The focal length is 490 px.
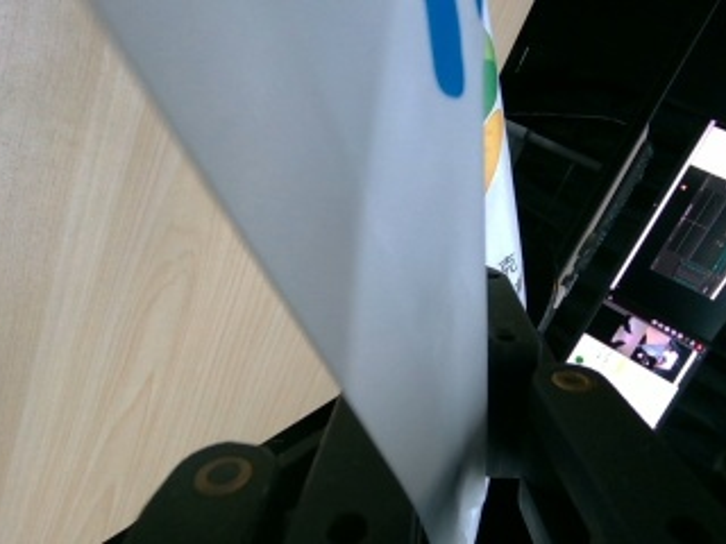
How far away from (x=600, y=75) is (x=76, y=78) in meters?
1.786

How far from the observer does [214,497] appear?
0.181ft

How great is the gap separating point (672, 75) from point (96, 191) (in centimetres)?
99.5

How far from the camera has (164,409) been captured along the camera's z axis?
0.323 metres

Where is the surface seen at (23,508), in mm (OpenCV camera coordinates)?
(-174, 122, 270)

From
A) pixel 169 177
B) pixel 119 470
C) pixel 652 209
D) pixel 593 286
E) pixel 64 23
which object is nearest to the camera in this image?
pixel 64 23

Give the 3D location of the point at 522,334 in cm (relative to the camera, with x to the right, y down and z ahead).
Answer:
(2.6, 1.0, 7.7)

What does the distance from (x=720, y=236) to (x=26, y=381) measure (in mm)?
1327

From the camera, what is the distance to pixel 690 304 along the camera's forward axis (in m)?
1.175

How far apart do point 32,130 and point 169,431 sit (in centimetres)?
22.3

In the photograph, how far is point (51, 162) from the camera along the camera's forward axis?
0.191 meters

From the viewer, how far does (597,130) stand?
5.073 ft

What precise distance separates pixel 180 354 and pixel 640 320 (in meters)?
1.279

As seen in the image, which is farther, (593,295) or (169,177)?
(593,295)

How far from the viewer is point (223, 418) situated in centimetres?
39.1

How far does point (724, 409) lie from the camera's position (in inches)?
59.09

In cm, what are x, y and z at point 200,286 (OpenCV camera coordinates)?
(-9.2, 0.8, 29.2)

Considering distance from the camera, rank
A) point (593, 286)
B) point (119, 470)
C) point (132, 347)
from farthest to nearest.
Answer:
point (593, 286), point (119, 470), point (132, 347)

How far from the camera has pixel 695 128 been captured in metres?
1.052

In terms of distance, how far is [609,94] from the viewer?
159.2 cm

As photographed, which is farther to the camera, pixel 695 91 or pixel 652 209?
pixel 652 209

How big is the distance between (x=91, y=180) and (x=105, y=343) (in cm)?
9.0

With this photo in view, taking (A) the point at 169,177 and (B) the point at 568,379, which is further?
(A) the point at 169,177
